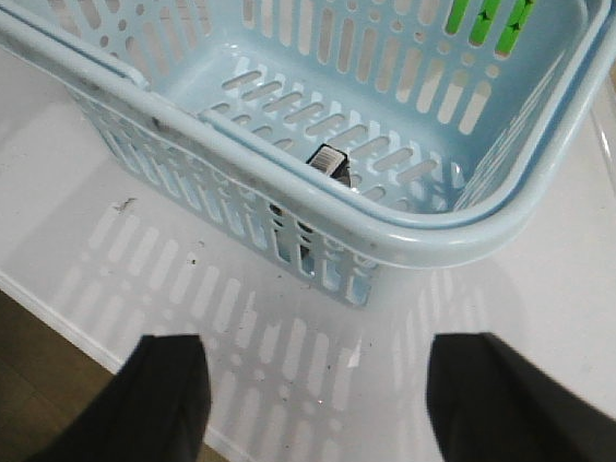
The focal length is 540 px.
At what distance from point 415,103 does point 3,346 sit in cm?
106.2

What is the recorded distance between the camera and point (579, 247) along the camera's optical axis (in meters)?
0.418

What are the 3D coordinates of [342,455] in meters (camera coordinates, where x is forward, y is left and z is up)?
(0.344, -0.022, -0.143)

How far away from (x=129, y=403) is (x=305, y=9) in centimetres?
40.9

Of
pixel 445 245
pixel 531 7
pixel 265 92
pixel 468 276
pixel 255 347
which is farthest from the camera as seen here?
pixel 265 92

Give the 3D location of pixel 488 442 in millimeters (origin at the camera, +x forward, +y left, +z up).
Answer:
(81, -27, -31)

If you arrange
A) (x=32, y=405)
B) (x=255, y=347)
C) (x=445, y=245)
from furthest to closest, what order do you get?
(x=32, y=405), (x=255, y=347), (x=445, y=245)

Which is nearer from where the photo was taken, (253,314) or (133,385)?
(133,385)

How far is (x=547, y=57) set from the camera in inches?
12.81

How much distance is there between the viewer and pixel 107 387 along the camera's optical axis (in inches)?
3.76

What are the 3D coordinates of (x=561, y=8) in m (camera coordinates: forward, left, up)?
(0.310, -0.145, 0.127)

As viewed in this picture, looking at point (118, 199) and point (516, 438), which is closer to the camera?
point (516, 438)

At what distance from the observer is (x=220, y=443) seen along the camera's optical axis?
1.133ft

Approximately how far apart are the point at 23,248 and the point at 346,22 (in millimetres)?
299

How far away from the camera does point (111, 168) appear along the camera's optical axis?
0.437m

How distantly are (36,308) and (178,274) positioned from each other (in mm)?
101

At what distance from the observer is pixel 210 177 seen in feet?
1.035

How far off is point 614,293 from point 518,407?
367mm

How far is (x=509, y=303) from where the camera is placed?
39.5cm

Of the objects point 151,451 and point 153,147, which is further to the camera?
point 153,147

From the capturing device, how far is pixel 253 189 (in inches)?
9.22

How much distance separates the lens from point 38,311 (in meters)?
0.383

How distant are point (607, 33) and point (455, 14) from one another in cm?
12.4
